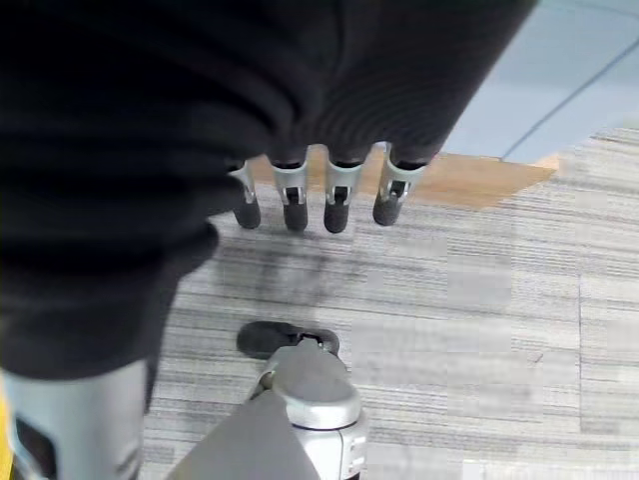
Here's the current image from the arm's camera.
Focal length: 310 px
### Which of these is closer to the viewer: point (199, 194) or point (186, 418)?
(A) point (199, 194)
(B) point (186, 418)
(A) point (199, 194)

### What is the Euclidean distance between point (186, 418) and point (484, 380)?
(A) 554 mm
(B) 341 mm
(A) 554 mm

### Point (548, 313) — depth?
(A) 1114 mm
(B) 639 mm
(B) 639 mm

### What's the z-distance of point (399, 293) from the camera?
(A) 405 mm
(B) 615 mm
(B) 615 mm

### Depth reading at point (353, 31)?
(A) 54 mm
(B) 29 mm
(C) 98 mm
(A) 54 mm

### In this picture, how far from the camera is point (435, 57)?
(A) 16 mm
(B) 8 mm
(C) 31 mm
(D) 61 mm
(D) 61 mm

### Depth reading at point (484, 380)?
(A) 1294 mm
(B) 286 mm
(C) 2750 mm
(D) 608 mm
(D) 608 mm

